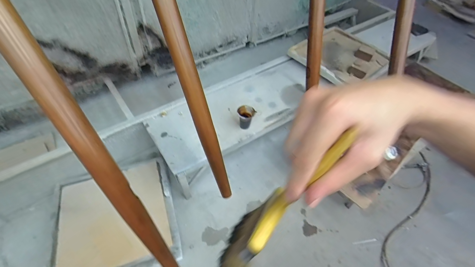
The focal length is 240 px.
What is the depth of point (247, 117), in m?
1.484
